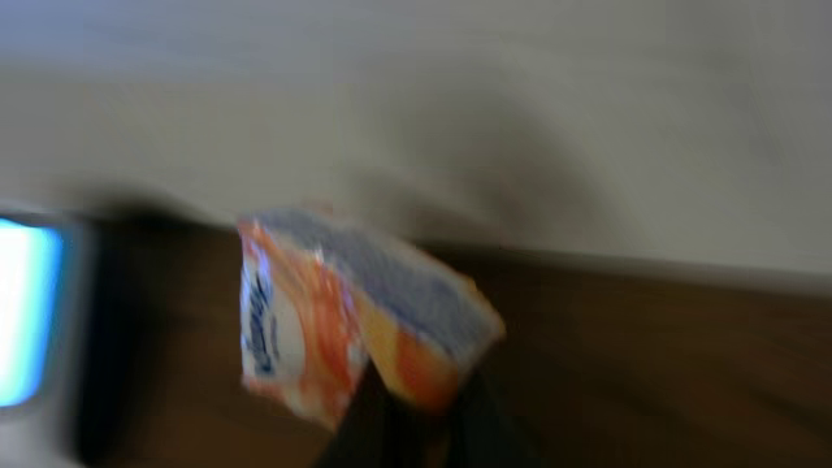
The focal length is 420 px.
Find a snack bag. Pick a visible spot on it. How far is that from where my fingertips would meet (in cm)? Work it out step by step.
Where the fingertips would meet: pixel (411, 387), depth: about 9.5 cm
Snack bag: pixel (351, 299), depth: about 8.8 cm
Forward = object depth - fingertip depth = 8.8 - 9.5 = -0.7 cm
Right of the fingertips: about -1.2 cm
Down from the fingertips: about -2.1 cm
Total distance = sqrt(forward^2 + right^2 + down^2) = sqrt((-0.7)^2 + (-1.2)^2 + (-2.1)^2) = 2.5 cm
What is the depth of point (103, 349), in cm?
23.4
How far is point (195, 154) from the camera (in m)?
0.215
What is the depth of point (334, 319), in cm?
9.3
